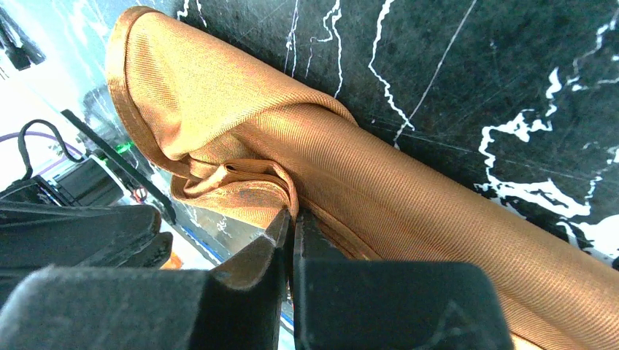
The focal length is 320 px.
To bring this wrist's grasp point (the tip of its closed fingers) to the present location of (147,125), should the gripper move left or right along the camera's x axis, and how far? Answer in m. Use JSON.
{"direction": "left", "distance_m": 0.061}

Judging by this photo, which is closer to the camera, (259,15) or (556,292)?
(556,292)

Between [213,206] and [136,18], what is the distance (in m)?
0.080

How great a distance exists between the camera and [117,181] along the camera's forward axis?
38.6 cm

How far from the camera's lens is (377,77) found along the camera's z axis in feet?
0.272

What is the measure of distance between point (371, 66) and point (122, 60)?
0.093 meters

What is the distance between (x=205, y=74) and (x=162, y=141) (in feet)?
0.143

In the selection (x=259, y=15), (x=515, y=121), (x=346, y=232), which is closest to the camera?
(x=515, y=121)

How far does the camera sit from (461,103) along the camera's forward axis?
0.073m

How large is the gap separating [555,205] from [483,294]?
2.37 inches

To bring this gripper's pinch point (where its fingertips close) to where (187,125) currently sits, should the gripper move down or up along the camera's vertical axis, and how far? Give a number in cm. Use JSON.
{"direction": "up", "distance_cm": 3.8}

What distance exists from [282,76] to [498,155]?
0.063 m

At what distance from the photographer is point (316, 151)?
95 millimetres

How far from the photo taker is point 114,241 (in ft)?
0.321

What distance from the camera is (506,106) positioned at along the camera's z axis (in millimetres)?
67

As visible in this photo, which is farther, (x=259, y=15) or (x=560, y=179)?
(x=259, y=15)

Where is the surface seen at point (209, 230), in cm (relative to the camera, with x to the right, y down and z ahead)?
(-10.1, 5.3, 32.0)

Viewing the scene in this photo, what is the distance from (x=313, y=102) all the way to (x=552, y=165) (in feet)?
0.203

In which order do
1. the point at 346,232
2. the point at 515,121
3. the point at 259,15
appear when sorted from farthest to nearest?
the point at 346,232, the point at 259,15, the point at 515,121

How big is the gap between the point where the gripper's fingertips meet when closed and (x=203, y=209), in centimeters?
16.8

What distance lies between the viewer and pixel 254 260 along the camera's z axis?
0.084m

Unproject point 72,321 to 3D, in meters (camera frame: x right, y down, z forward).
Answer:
(-0.023, 0.014, 0.030)

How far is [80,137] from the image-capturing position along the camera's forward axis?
0.411 m

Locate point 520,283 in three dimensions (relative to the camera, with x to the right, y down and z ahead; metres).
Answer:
(0.050, 0.025, 0.074)

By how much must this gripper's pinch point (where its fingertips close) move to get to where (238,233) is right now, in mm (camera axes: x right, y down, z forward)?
(-52, 29, 117)

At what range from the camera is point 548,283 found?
0.071m
